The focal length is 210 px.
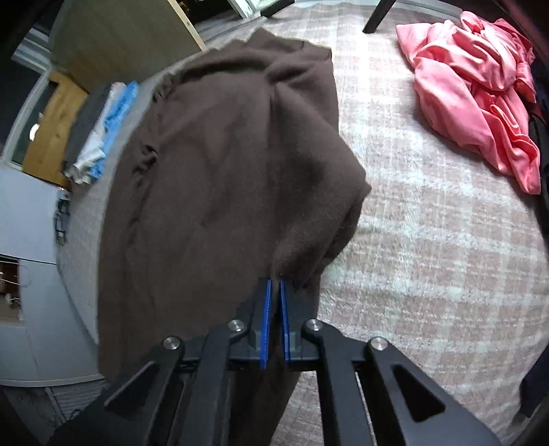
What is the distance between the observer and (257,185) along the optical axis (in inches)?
6.64

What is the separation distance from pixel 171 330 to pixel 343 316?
16.6 centimetres

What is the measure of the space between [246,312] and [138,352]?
225mm

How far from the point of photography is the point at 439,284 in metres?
0.112

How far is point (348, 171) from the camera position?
12.4cm

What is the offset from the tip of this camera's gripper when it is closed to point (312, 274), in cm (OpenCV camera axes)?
(2.5, -0.6, 1.0)

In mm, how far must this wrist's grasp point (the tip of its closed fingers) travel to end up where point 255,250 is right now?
40

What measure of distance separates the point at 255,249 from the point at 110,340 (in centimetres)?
26.7

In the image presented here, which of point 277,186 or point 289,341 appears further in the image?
point 277,186

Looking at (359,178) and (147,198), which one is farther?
(147,198)

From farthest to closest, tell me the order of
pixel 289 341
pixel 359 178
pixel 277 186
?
pixel 277 186 > pixel 359 178 > pixel 289 341

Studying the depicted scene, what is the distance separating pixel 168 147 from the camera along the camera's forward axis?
222 mm

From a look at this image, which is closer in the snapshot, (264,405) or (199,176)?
(264,405)

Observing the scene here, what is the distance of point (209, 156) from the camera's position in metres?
0.194

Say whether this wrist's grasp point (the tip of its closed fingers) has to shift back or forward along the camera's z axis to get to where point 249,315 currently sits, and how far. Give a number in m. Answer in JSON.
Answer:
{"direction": "back", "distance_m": 0.042}

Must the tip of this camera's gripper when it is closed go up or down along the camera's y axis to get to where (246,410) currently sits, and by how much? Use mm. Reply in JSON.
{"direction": "down", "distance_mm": 124}

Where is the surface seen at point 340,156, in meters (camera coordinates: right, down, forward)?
(0.044, -0.048, 0.128)

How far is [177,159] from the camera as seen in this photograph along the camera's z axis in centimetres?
21.2

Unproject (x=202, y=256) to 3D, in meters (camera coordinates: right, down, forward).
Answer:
(-0.063, 0.024, 0.177)

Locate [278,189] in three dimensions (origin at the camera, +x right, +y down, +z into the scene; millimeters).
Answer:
(4, -31, 159)

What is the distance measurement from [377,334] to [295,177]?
0.422 feet

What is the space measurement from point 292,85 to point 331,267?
6.60 inches

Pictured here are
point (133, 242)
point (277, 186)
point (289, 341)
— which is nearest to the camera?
point (289, 341)

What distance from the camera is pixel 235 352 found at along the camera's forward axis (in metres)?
0.068

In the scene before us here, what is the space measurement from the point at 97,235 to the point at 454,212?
509mm

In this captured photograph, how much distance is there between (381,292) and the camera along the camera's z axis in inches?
5.06

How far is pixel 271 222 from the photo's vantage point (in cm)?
16.0
